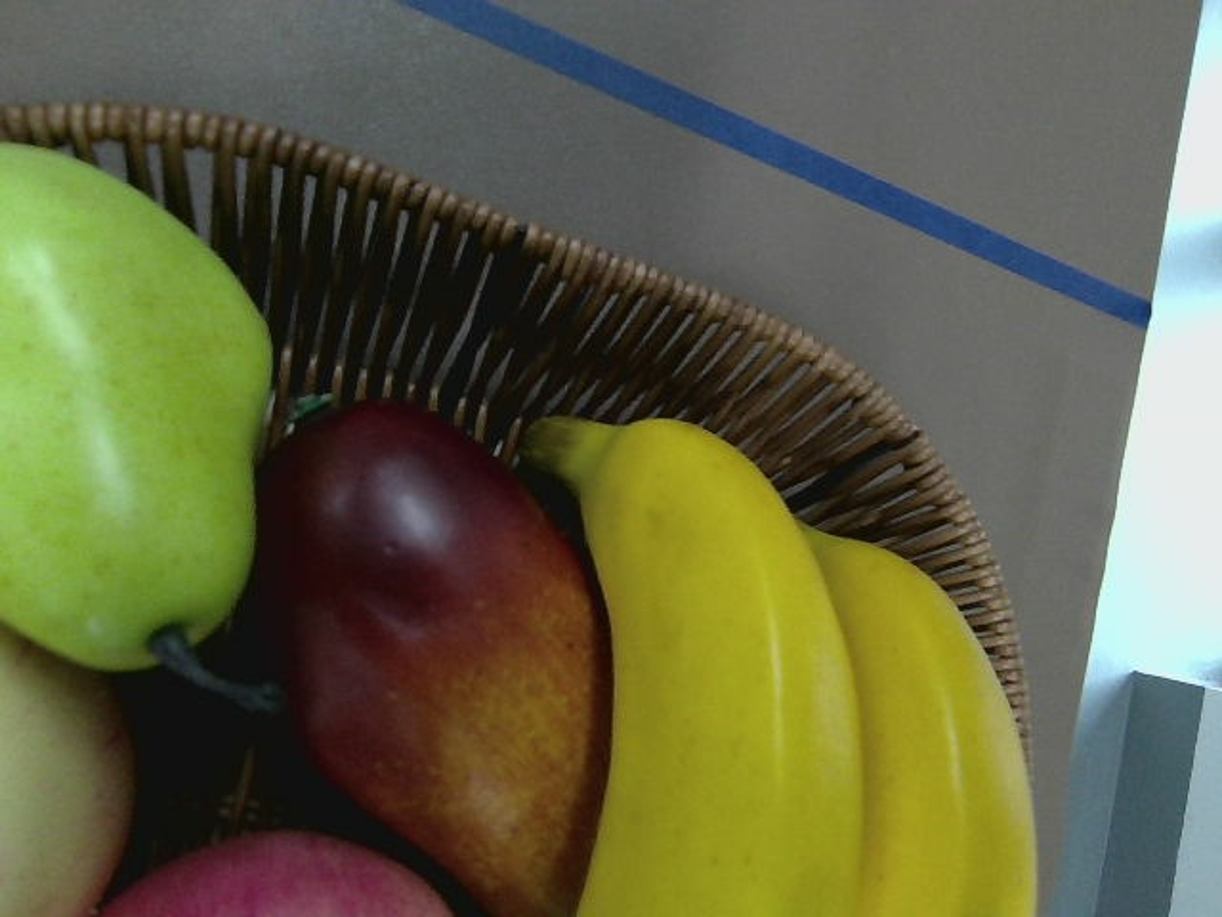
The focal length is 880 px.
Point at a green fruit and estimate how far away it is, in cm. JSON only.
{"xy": [134, 339], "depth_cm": 13.4}
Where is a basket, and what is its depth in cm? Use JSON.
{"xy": [396, 287], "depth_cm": 19.5}
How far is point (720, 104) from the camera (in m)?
0.247
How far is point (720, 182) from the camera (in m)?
0.247
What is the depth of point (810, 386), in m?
0.214
